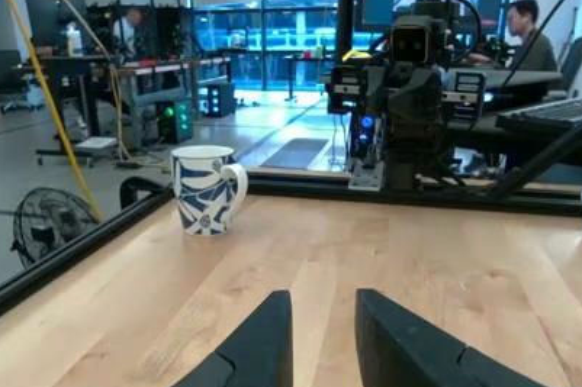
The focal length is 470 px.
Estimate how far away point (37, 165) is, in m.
4.037
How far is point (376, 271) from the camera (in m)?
0.523
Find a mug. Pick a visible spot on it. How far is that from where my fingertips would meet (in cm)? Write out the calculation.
Where the fingertips would meet: at (320, 304), depth ≈ 11.0 cm
Mug: at (209, 179), depth ≈ 59.2 cm
Forward = object depth − fingertip depth = 59.2 − 11.0 = 48.2 cm
Right of the fingertips ≈ -9.4 cm
Down from the fingertips ≈ -7.4 cm
Total distance = √(forward² + right² + down²) = √(48.2² + (-9.4)² + (-7.4)²) = 49.7 cm
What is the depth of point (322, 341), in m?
0.400
